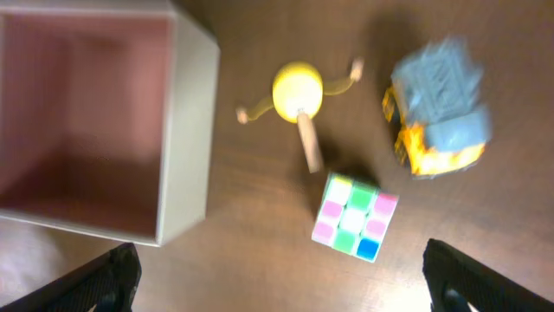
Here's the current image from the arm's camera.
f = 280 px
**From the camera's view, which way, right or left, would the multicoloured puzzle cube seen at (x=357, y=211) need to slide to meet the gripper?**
left

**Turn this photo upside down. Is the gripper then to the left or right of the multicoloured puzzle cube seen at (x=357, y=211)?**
right

